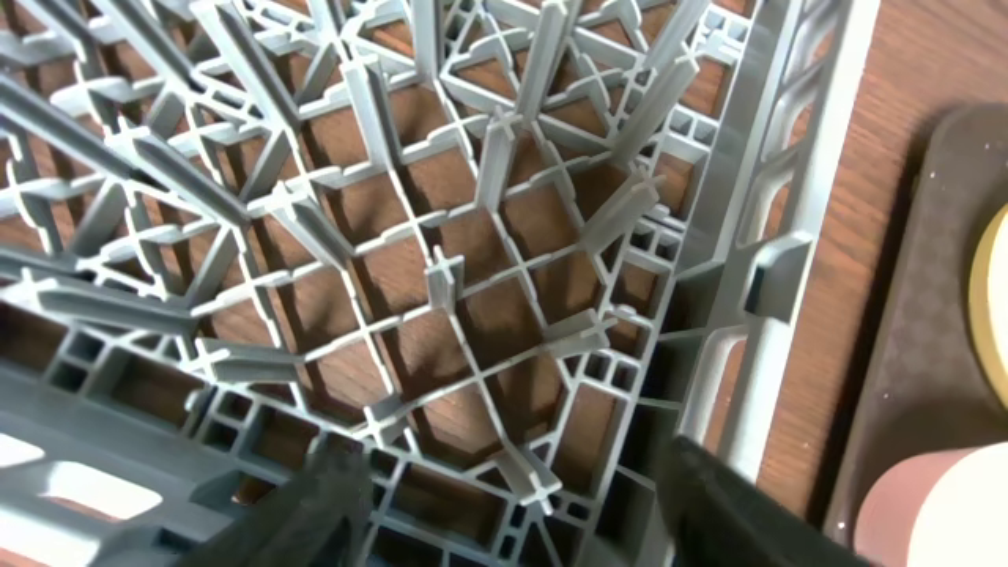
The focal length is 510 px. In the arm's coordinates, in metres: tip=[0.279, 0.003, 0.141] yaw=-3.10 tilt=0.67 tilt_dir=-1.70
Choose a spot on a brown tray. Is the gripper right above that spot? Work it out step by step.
Brown tray: pixel (930, 408)
Going straight down, the gripper lands at: (462, 419)
Error right in the picture ≈ 0.244 m
Error up in the picture ≈ 0.006 m
Picture right, in the arm's axes = (cos(yaw), sin(yaw)) = (cos(-3.10), sin(-3.10)) = (-0.999, -0.042)
Picture up, in the arm's axes = (-sin(yaw), cos(yaw)) = (0.042, -0.999)
Move = error right · picture right + error up · picture up = 0.244 · (-0.999, -0.042) + 0.006 · (0.042, -0.999) = (-0.244, -0.016) m
New position = tip + move = (0.279, 0.003) + (-0.244, -0.016) = (0.035, -0.013) m
Distance to move = √((-0.244)² + (-0.016)²) = 0.245 m
Lined up (within 0.02 m)? 0.245 ≥ 0.02, so no
